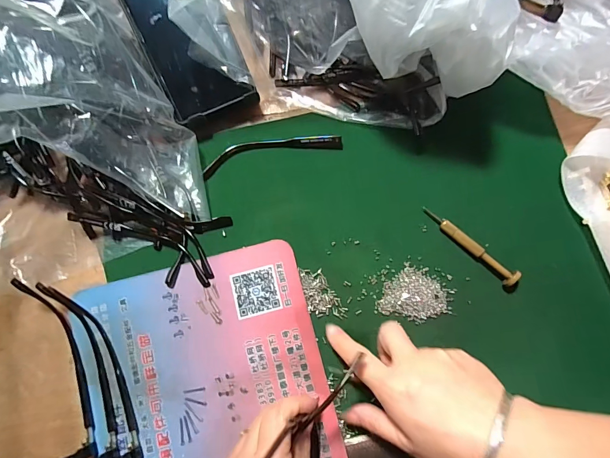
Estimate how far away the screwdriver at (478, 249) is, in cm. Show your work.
Edges: (423, 210), (520, 281)
Physical span parallel to the image plane ≈ 10.2 cm
Apparent span = √((520 − 423)² + (281 − 210)²) = 120 px
Focal length ≈ 350 px
Depth = focal length × physical span ÷ apparent span = 350 × 10.2 ÷ 120 = 29.7 cm
